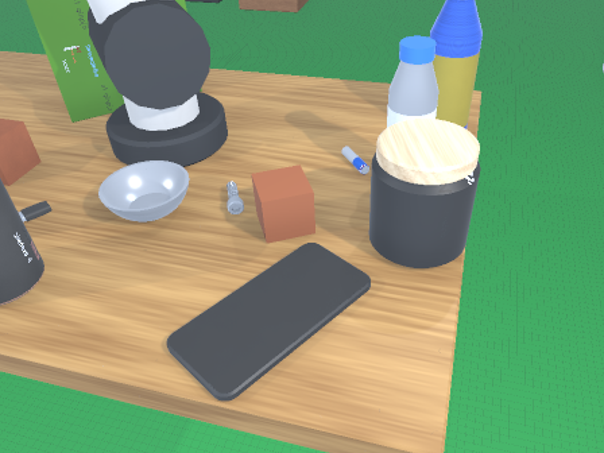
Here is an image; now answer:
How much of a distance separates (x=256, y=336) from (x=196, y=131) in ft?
0.886

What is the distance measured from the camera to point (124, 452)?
3.463 ft

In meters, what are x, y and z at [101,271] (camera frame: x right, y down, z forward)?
(-0.170, 0.039, 0.454)

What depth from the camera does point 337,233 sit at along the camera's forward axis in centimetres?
47.6

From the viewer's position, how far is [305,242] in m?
0.469

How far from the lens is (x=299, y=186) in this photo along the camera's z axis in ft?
1.498

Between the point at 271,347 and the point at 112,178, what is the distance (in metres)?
0.254

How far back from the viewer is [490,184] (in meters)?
1.702

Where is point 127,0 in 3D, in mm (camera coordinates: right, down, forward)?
(-156, -202, 486)

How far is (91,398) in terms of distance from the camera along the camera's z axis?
3.803 feet

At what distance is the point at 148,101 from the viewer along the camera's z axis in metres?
0.528

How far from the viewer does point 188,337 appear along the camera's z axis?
381mm

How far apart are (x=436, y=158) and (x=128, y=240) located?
0.924ft

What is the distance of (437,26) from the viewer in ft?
1.730

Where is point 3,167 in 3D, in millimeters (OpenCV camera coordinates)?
(-307, -60, 554)

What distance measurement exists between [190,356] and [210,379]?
26 mm

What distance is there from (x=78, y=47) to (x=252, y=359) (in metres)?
0.457
